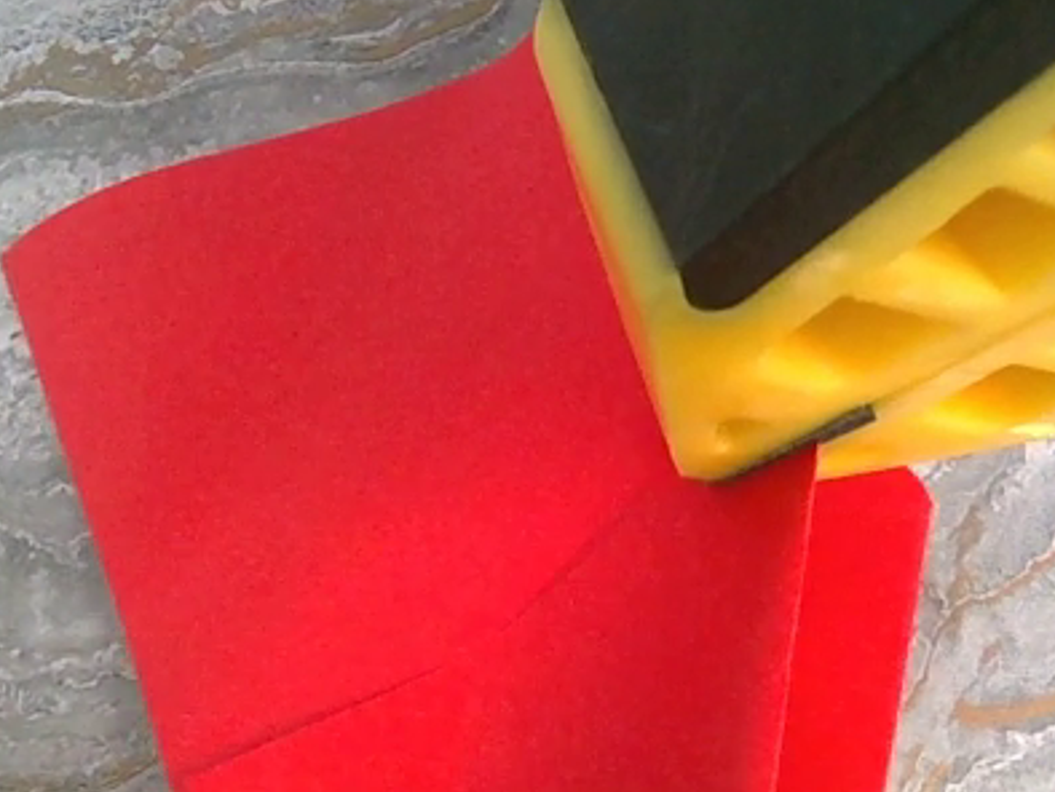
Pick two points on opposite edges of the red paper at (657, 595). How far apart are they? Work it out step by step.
True size: about 9.9 cm
Edges: (163, 753), (924, 511)
Size in the image = sqrt((924 - 163)^2 + (753 - 511)^2) = 799 px
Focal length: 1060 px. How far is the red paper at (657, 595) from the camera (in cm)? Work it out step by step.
Distance = focal length * true size / size in the image = 1060 * 9.9 / 799 = 13.1 cm
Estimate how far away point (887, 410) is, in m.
0.081
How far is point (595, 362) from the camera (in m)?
0.139
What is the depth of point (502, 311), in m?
0.142
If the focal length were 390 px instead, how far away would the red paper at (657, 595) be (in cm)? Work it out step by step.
Distance = focal length * true size / size in the image = 390 * 9.9 / 799 = 4.8 cm
